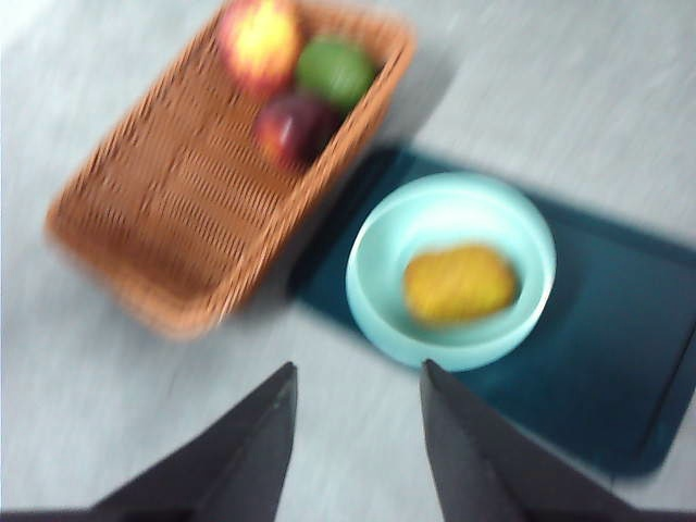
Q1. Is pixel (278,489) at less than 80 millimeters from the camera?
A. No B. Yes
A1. A

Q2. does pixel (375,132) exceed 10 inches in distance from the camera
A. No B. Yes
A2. B

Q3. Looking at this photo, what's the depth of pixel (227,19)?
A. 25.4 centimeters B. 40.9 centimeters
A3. B

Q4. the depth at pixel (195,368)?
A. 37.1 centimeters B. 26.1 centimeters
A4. A

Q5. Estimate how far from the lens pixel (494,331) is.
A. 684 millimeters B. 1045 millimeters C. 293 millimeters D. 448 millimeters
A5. C

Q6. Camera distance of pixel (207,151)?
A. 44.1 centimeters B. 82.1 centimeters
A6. A

